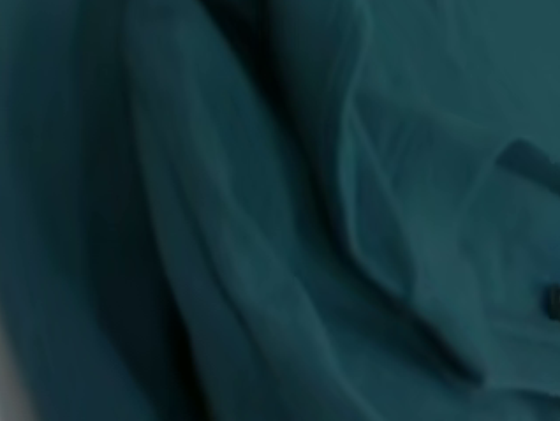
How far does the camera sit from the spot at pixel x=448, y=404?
Somewhere near 316 mm.

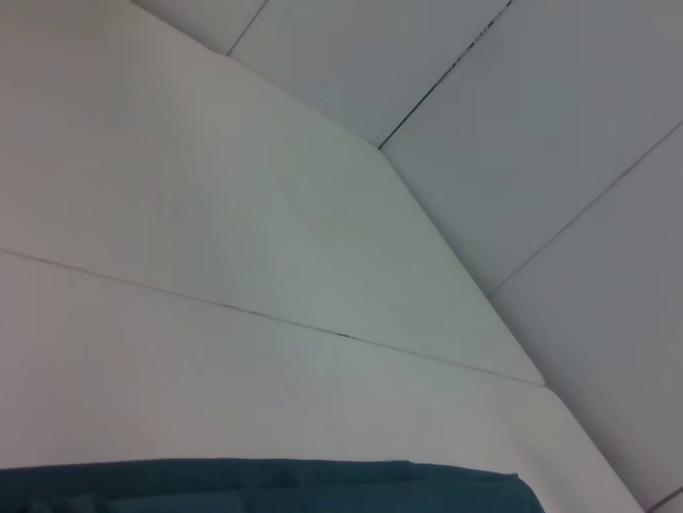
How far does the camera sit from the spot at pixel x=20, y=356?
Somewhere near 340 mm.

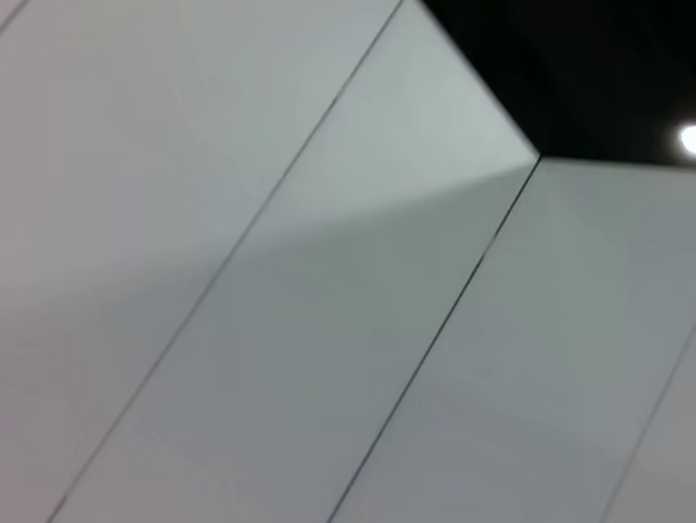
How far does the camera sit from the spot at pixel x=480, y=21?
Somewhere near 3641 mm.

